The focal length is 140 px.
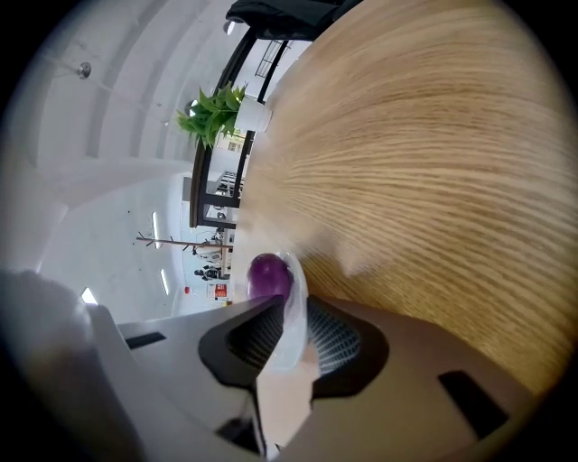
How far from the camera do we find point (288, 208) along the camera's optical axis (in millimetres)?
180

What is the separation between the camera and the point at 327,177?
4.66 inches

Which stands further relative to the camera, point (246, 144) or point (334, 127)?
point (246, 144)

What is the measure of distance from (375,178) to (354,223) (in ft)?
0.109

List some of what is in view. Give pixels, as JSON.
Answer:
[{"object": "eggplant", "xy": [269, 273]}]

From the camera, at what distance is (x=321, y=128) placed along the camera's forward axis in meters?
0.129

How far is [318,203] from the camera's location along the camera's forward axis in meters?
0.127

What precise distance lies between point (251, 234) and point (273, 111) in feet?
1.223

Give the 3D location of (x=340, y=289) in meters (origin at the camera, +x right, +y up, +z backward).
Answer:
(0.037, -0.044, -0.094)

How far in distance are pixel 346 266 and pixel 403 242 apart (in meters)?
0.043

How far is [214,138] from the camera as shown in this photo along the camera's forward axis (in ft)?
1.110

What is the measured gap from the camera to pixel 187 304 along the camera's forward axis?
4.605 metres

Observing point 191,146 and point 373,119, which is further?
point 191,146

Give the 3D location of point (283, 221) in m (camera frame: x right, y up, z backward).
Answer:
(-0.011, 0.012, -0.190)

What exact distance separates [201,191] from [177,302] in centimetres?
678.3

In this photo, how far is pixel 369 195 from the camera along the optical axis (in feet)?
0.264

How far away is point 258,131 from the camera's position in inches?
14.43

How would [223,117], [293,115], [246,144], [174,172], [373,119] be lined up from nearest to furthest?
[373,119] < [293,115] < [223,117] < [246,144] < [174,172]
